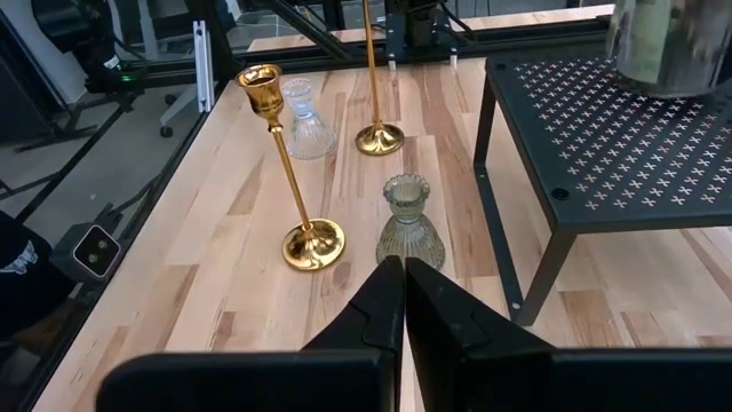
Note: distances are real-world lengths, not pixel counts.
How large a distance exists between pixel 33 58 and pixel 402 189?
300.7cm

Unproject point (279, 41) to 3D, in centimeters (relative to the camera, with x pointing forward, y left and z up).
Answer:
(76.7, 19.1, 34.6)

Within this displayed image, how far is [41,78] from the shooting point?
7.553 ft

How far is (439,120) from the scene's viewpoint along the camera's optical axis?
530mm

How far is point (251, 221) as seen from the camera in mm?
434

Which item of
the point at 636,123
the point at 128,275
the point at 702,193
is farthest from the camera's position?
the point at 128,275

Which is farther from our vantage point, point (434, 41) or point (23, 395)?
point (434, 41)

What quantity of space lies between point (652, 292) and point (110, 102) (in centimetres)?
304.5

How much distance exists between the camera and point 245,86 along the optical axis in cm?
25.4

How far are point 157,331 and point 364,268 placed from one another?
0.204 metres

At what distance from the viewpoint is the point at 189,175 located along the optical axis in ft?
1.661

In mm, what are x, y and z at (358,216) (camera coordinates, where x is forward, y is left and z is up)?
(420, 15, -9)

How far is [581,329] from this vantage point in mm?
306

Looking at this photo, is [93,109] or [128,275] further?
[93,109]

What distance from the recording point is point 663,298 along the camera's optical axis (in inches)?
12.46

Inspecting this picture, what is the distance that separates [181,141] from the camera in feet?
1.870

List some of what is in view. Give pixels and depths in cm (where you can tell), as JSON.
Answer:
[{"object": "brass holder", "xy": [291, 172], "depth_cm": 33.0}, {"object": "ribbed glass holder", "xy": [403, 223]}]

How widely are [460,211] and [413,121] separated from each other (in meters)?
0.184
